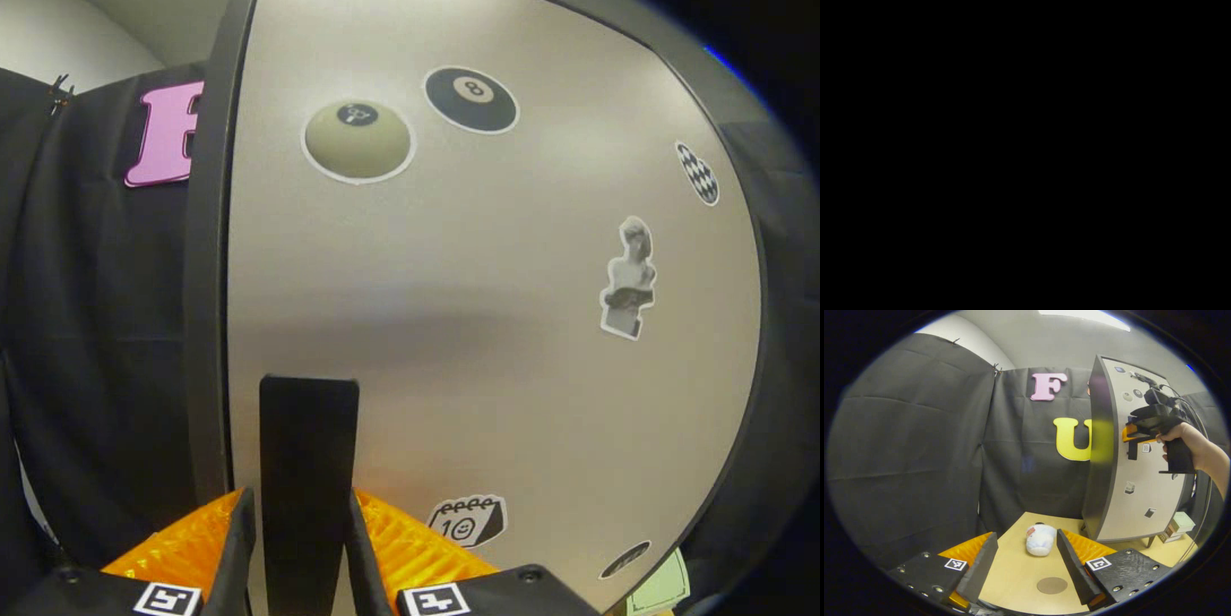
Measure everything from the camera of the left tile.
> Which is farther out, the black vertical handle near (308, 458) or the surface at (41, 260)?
the surface at (41, 260)
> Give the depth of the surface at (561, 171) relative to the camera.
139 millimetres
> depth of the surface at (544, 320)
134 millimetres
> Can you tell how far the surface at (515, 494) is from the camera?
138 millimetres
